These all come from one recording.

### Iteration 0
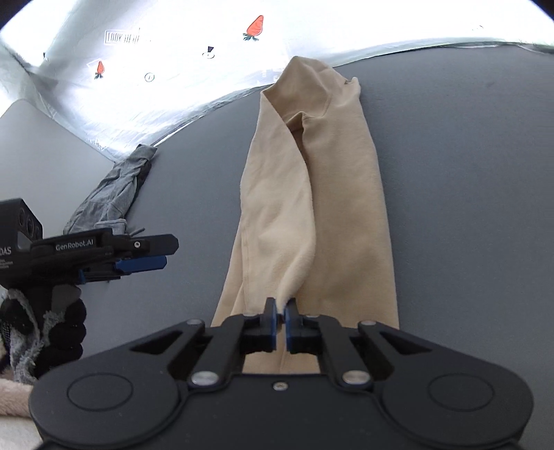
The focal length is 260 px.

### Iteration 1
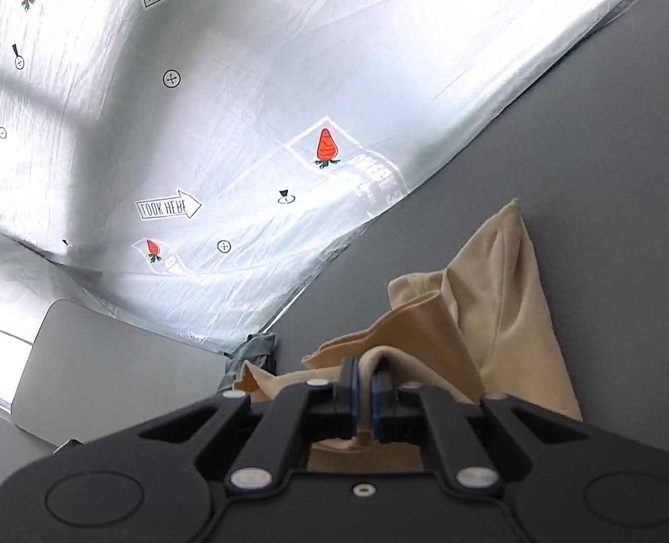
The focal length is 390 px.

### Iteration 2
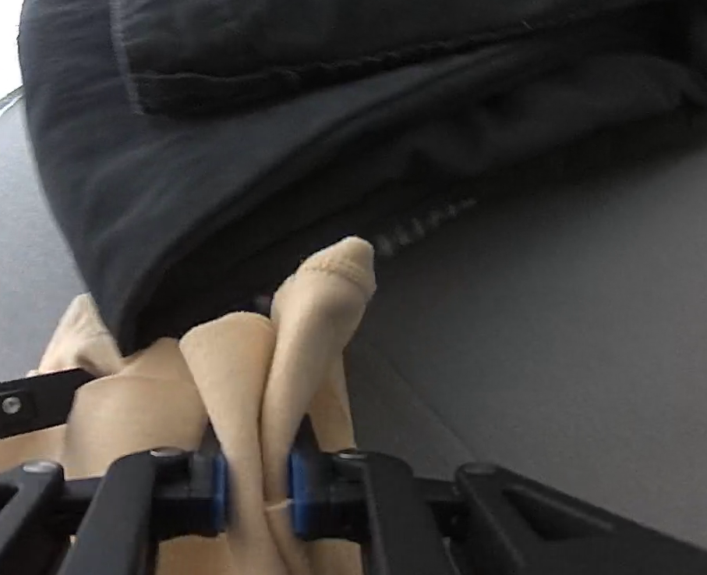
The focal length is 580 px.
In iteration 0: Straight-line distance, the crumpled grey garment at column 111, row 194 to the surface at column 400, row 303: 27 inches.
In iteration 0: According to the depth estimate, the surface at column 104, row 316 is 16 inches from the camera.
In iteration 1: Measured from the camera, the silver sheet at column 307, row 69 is 16 inches away.
